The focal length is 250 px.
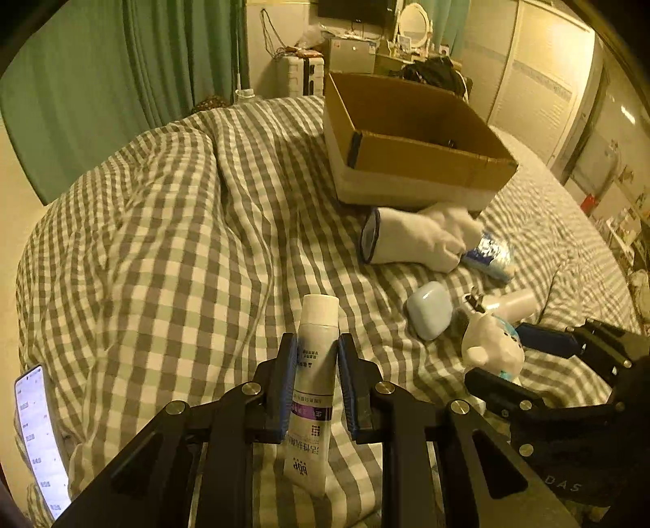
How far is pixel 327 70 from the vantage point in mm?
1359

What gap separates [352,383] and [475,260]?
23.7 cm

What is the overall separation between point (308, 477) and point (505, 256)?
296mm

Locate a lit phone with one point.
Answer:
(40, 438)

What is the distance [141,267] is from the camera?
13.5 centimetres

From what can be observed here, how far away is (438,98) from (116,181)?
51.9cm

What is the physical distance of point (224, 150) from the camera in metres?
0.276

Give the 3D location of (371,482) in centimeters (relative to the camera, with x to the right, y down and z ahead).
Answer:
(3.2, 11.8, 10.6)

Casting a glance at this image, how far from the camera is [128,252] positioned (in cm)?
14.1

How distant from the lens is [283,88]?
1469 millimetres

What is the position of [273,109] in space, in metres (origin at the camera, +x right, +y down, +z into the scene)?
(-0.078, -0.313, 0.381)

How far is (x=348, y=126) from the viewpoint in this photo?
0.629ft

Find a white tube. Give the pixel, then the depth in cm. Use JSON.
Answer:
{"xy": [313, 365], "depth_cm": 11.2}

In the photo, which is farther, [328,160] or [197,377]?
[328,160]

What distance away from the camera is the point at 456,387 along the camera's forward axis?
17.4 cm

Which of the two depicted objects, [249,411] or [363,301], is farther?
[363,301]

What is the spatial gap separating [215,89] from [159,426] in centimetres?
239.2

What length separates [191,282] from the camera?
14.8 cm

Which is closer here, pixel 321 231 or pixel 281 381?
pixel 281 381
